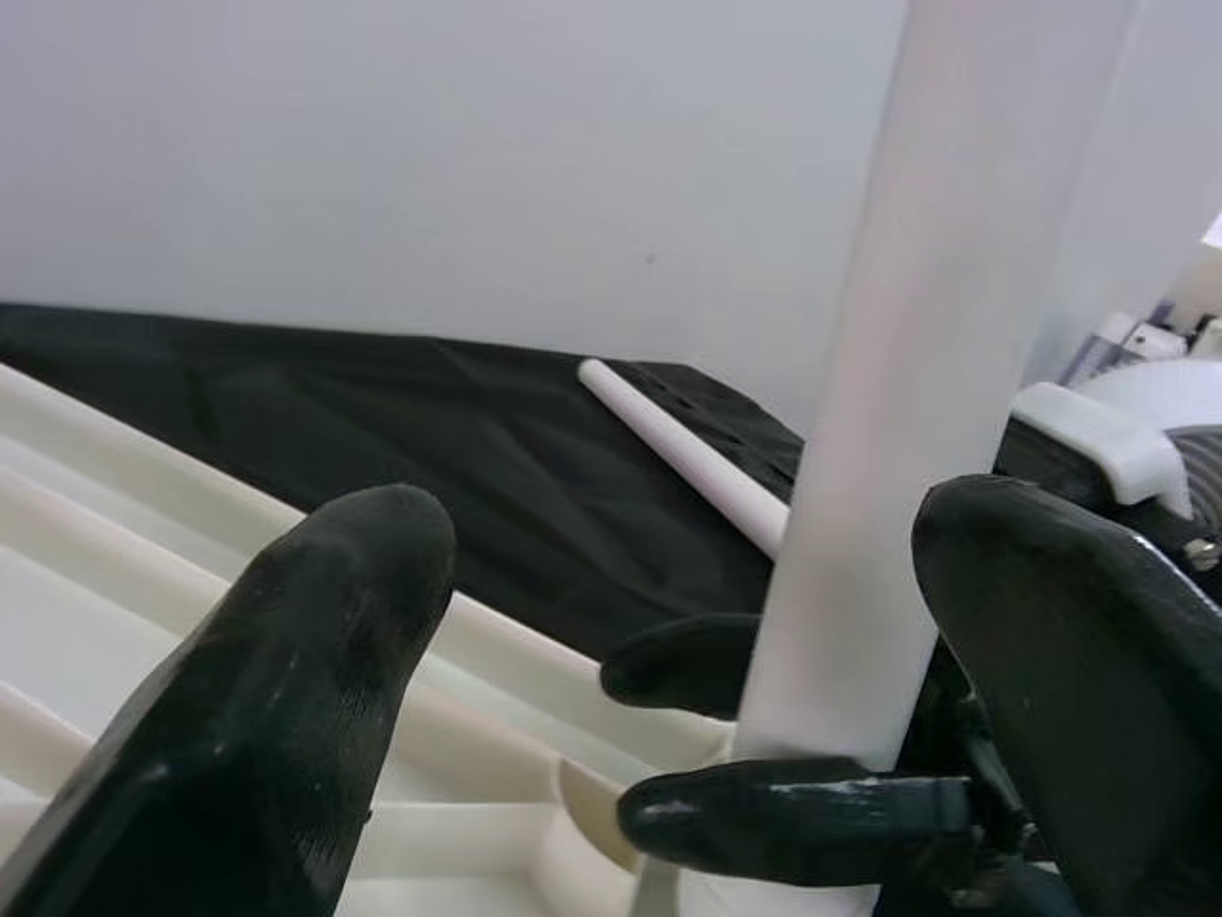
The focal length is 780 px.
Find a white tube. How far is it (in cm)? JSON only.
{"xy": [999, 94], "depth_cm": 11.4}
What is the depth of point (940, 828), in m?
0.14
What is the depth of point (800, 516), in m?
0.14
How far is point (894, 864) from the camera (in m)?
0.14
